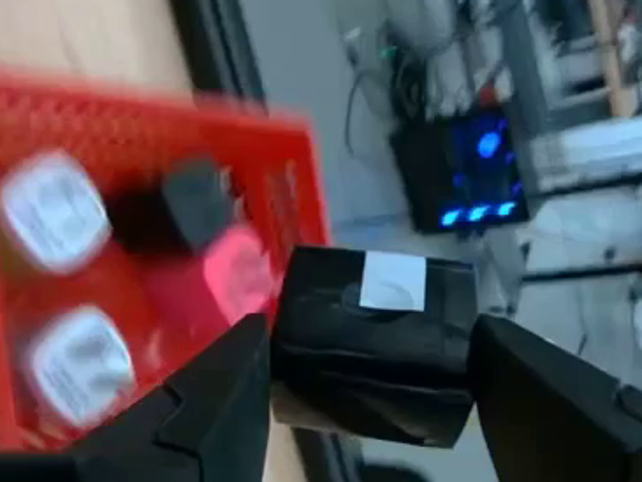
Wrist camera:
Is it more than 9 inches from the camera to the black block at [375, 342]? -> no
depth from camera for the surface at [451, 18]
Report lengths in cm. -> Roughly 263.2 centimeters.
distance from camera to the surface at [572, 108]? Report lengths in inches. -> Maybe 86.8 inches.
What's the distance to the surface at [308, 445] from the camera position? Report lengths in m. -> Estimated at 0.306 meters.
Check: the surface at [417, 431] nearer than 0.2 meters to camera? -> yes
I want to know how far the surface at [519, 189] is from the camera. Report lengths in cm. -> Looks like 224.0 centimeters.
